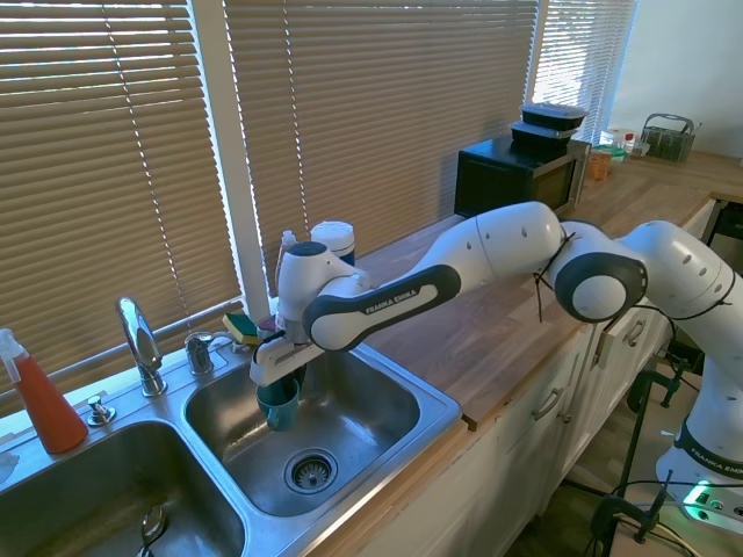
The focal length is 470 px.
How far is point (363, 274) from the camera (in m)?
0.833
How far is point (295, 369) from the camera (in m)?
0.924
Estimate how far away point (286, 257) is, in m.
0.807
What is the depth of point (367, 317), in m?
0.720
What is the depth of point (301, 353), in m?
0.904
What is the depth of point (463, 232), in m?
0.717
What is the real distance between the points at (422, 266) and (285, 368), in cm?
35.0
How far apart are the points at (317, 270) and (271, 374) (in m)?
0.216
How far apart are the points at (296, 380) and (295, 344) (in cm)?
11.2
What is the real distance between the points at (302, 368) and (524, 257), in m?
0.492
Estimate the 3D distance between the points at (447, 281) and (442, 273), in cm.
1.4
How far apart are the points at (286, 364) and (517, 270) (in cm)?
45.3
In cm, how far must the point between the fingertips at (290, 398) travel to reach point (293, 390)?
3.5
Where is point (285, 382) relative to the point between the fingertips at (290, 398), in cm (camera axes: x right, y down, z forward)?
-0.6, -4.1, -3.4
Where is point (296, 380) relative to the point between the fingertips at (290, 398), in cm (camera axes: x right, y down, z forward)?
1.7, -4.5, -2.8
